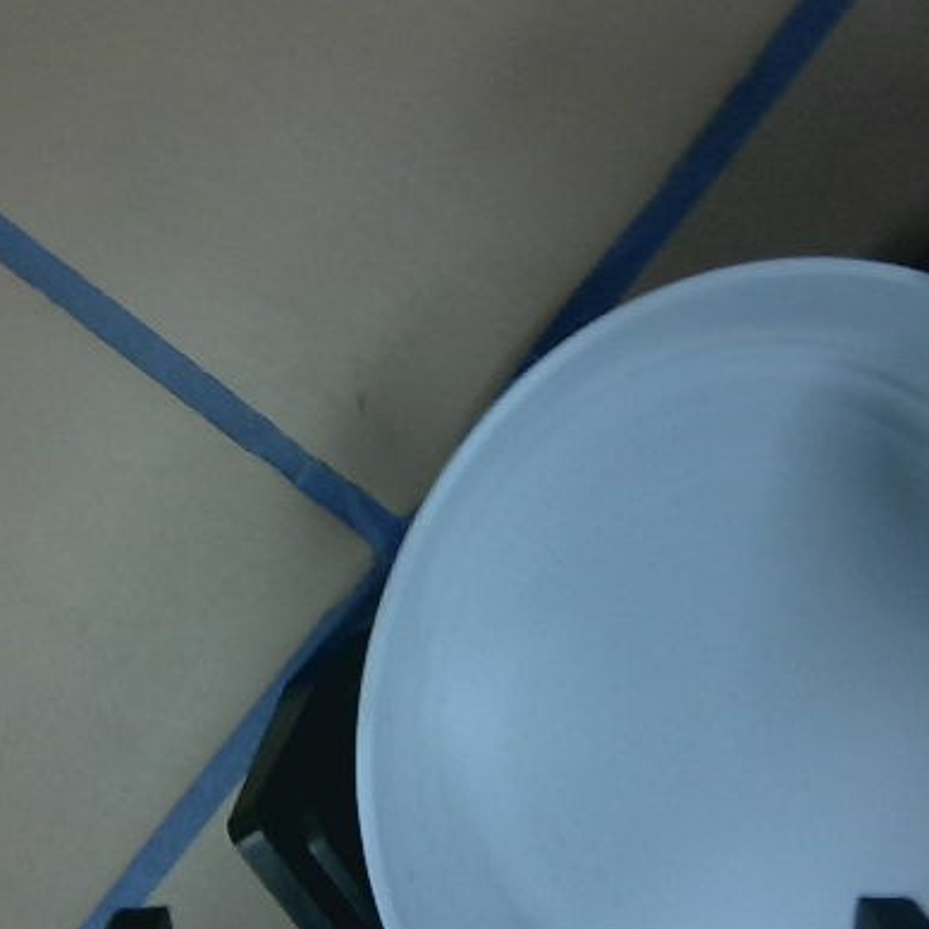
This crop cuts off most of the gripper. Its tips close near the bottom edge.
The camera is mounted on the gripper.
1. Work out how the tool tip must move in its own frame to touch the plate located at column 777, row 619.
7.1 cm right, 2.5 cm up, 10.4 cm forward
